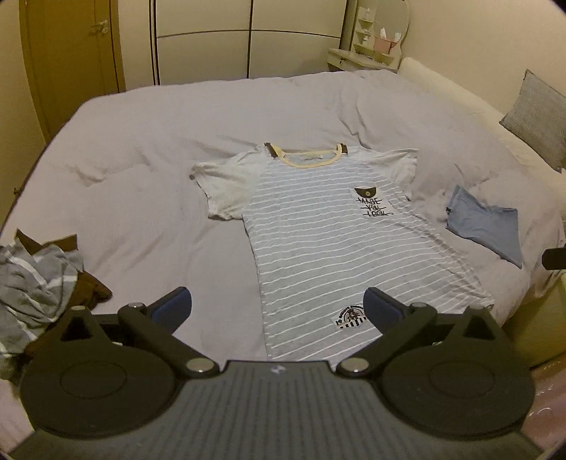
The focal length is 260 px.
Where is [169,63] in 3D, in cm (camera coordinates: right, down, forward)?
(-79.1, -119.2, 154.4)

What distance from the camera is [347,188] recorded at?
2.230ft

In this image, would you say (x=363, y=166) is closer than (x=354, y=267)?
No

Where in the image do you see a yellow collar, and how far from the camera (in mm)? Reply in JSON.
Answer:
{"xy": [309, 162], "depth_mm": 737}

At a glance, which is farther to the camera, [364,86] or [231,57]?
[231,57]

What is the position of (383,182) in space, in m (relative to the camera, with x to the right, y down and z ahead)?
(0.295, -0.130, 0.713)

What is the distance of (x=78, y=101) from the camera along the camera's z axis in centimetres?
132.4

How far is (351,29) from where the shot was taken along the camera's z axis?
1.63 meters

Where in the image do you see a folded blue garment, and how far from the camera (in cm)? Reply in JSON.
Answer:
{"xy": [485, 223], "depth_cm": 63.9}

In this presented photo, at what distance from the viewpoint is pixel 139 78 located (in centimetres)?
147.8

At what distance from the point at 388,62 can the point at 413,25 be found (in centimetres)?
36.3

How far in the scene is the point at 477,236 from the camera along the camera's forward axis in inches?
23.66

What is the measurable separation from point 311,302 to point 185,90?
3.369 ft

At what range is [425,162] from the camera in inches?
29.51

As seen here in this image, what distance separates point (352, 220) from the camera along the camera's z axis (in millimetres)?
600

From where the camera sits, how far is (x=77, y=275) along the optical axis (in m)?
0.37

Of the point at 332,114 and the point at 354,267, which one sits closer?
the point at 354,267

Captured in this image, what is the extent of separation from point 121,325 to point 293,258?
436 millimetres

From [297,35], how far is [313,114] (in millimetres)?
1293

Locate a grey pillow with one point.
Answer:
[538,117]
